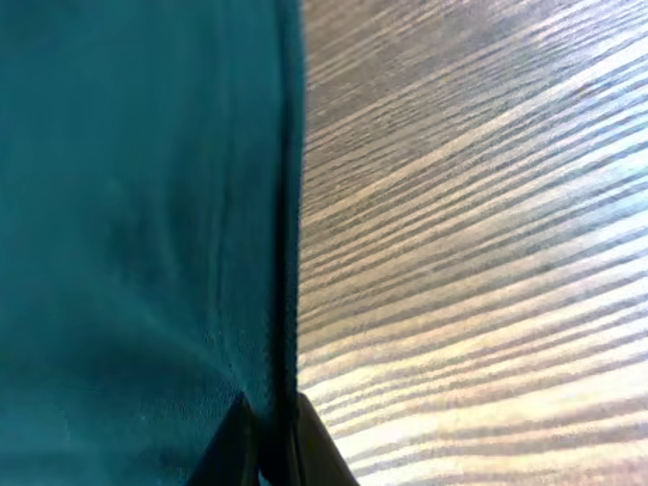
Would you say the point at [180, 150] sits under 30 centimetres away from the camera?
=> yes
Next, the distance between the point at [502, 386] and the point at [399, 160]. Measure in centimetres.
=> Straight line: 10.3 centimetres.
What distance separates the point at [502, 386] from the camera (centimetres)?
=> It's about 19.4 centimetres away.
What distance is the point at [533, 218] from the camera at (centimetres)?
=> I'd estimate 16.9 centimetres.
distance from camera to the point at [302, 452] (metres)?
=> That's 0.065 metres.
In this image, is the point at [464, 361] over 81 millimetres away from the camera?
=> yes
